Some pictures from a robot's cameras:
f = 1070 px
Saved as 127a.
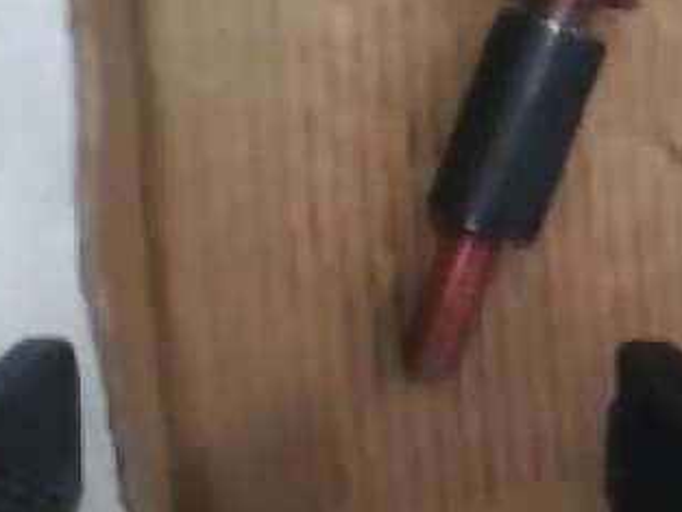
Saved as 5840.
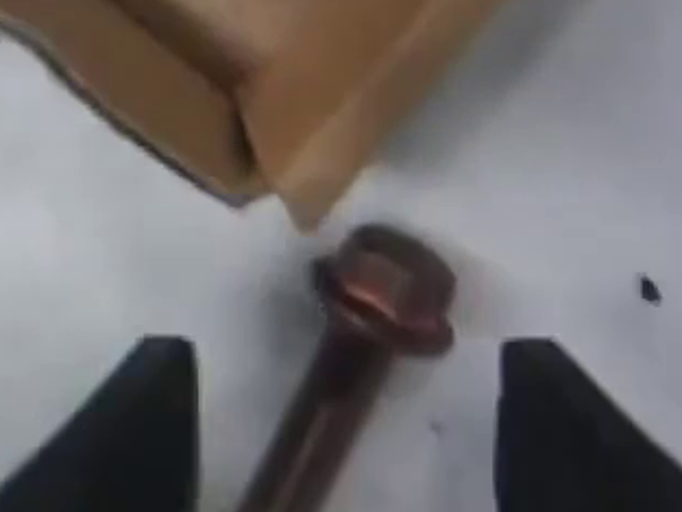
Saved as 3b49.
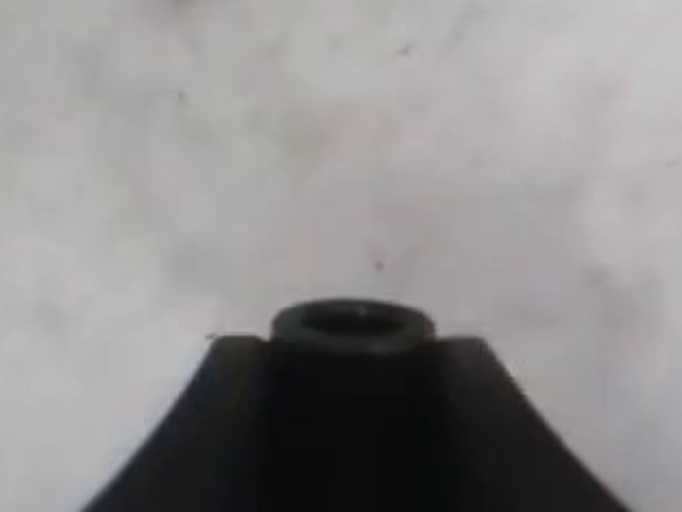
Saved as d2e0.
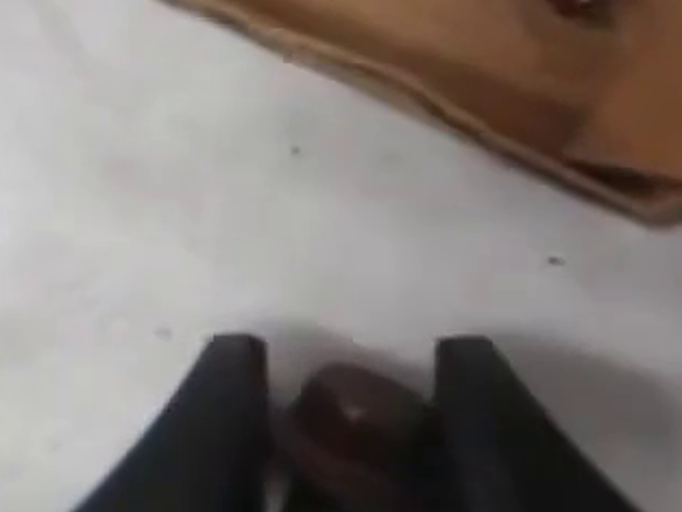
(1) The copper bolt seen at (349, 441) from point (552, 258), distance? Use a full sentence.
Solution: The copper bolt seen at (349, 441) and point (552, 258) are 3.8 cm apart.
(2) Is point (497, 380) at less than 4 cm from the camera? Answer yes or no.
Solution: No.
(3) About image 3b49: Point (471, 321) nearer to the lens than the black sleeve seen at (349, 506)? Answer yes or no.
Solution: No.
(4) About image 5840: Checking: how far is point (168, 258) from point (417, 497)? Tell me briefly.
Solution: Point (168, 258) and point (417, 497) sit about 5.0 cm from each other.
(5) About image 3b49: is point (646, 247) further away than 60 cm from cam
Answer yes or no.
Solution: No.
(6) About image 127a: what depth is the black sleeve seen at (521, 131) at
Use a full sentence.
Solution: The scene depth at the black sleeve seen at (521, 131) is 15.5 cm.
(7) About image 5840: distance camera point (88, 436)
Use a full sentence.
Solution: From where the picture was taken, point (88, 436) is about 9.4 cm away.
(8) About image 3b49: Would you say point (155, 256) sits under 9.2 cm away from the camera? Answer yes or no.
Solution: No.
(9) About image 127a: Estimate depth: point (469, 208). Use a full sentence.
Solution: The estimated depth of point (469, 208) from the camera is 15.8 cm.
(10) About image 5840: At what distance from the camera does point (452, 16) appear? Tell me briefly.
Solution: Point (452, 16) is at a depth of 10.4 cm.
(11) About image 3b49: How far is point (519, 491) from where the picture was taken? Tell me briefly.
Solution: The camera is separated from point (519, 491) by 8.8 cm.
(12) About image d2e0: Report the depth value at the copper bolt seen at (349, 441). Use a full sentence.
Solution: The camera's distance to the copper bolt seen at (349, 441) comes out to 11.1 cm.
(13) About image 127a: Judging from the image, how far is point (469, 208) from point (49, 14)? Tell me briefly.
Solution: The distance separating point (469, 208) and point (49, 14) is roughly 6.9 cm.
